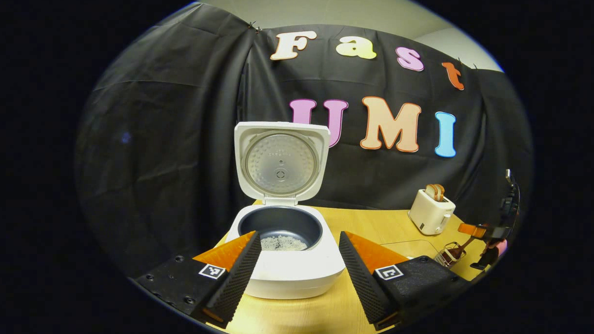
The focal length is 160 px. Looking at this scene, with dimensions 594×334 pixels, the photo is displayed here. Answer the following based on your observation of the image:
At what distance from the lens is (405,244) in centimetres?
39.0

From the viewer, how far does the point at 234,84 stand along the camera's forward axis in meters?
0.662

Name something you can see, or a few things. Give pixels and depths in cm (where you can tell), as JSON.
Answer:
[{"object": "rice cooker", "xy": [287, 262], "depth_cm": 20.4}, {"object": "holder", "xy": [448, 254]}, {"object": "table", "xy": [331, 310]}]

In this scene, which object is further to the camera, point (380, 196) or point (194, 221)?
point (380, 196)

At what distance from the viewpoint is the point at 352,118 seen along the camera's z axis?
0.668 meters

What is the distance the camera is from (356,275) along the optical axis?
0.249 feet

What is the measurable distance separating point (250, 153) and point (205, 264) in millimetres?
320

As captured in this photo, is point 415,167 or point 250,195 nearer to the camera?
point 250,195

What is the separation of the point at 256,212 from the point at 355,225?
1.327ft

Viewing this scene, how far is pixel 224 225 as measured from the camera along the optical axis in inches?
29.11

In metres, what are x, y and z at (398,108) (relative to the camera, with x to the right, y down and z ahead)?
(0.480, -0.320, 0.582)

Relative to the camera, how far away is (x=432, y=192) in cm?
42.9

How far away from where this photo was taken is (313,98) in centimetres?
70.1

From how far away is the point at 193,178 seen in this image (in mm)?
528

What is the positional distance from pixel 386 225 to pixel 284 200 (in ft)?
1.500

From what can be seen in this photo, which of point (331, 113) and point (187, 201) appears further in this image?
point (331, 113)

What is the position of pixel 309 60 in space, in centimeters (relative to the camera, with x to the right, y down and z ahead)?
(6.3, -64.5, 64.5)

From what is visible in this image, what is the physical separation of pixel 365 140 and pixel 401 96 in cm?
33.0
